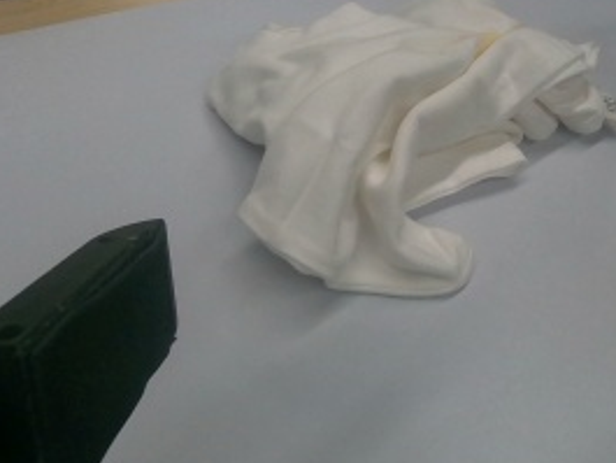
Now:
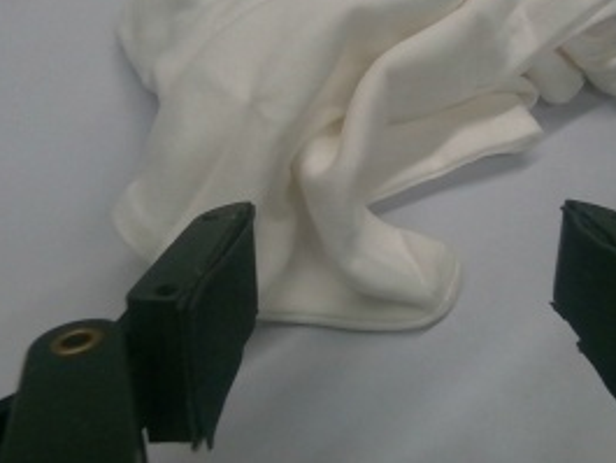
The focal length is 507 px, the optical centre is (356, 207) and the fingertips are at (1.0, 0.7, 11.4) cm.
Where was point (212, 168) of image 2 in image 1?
[309, 182]
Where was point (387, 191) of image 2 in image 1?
[416, 203]
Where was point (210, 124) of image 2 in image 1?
[307, 153]
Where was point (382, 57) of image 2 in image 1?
[414, 108]
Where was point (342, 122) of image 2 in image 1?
[389, 152]
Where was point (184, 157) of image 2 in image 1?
[291, 174]
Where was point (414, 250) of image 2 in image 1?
[440, 240]
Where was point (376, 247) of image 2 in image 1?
[414, 238]
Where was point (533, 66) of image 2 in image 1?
[517, 113]
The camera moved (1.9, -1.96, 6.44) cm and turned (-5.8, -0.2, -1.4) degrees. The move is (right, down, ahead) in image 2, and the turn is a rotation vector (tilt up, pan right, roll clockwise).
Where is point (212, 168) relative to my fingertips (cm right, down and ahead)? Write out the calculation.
In image 1: (309, 182)
Lens distortion: small
Corrected for the turn = (309, 182) rotated by (5.8, 0.2, 1.4) degrees = (312, 129)
Disparity in x = 312 − 212 = 100 px
Pixels from centre = 312 − 356 = -44 px
Depth = (focal length × move right − pixels from centre × move ahead) / disparity = (507 × 1.9 − (-44) × 6.44) / 100 = (963.3 − (-283.36)) / 100 = 1246.66 / 100 = 12.5 cm
Right of the camera = (x − centre x) × depth / focal length = (212 − 356) × 12.5 / 507 = -3.6 cm
Down from the camera = (y − centre y) × depth / focal length = (168 − 207) × 12.5 / 507 = -1.0 cm
From the fingertips = (right, down, depth) − fingertips = (-3.6, -1.0, 12.5) − (1.0, 0.7, 11.4) = (-4.6, -1.7, 1.1) cm
Between the fingers? no
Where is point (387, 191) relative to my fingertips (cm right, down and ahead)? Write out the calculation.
In image 1: (416, 203)
Lens distortion: small
Corrected for the turn = (416, 203) rotated by (5.8, 0.2, 1.4) degrees = (419, 153)
Disparity in y = 153 − 191 = -38 px
Pixels from centre = 153 − 207 = -54 px
Depth = (focal length × move down − pixels from centre × move ahead) / disparity = (507 × (-1.96) − (-54) × 6.44) / (-38) = (-993.72 − (-347.76)) / (-38) = -645.96 / (-38) = 17.0 cm
Right of the camera = (x − centre x) × depth / focal length = (387 − 356) × 17.0 / 507 = 1.0 cm
Down from the camera = (y − centre y) × depth / focal length = (191 − 207) × 17.0 / 507 = -0.5 cm
From the fingertips = (right, down, depth) − fingertips = (1.0, -0.5, 17.0) − (1.0, 0.7, 11.4) = (0.0, -1.2, 5.6) cm
Between the fingers? no
